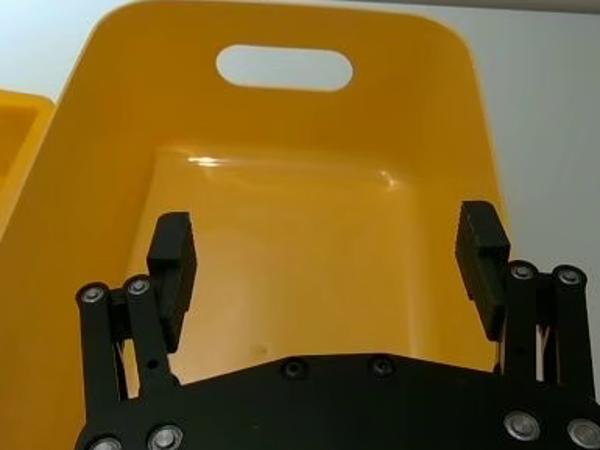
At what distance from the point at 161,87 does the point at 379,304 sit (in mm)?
183

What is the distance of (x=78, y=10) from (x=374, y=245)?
31.6cm

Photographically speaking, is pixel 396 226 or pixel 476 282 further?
pixel 396 226

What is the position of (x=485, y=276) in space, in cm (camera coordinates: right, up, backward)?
(4.8, -1.3, -16.1)

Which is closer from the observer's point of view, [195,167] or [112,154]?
[112,154]

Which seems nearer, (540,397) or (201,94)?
(540,397)

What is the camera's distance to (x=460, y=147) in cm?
31.3

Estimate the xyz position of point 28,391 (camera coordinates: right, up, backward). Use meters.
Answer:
(-0.115, -0.070, -0.265)

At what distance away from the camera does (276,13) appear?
0.325 metres

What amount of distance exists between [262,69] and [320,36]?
12.4cm

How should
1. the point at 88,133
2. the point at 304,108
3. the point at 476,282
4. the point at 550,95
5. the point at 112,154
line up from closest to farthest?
the point at 476,282 < the point at 88,133 < the point at 112,154 < the point at 304,108 < the point at 550,95

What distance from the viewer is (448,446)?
11.0cm

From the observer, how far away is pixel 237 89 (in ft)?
1.213

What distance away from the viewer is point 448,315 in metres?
0.316

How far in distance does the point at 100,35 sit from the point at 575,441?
286 millimetres

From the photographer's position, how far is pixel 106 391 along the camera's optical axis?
0.460 feet

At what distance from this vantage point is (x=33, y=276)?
263 mm

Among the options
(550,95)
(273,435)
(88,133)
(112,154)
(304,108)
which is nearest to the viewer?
(273,435)

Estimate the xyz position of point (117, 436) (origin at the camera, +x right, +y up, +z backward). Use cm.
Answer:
(-3.3, -3.9, -11.6)

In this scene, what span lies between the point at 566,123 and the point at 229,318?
26.3 cm

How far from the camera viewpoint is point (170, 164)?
40.3 centimetres

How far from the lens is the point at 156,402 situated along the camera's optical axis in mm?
121

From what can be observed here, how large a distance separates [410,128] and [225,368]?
0.586 feet
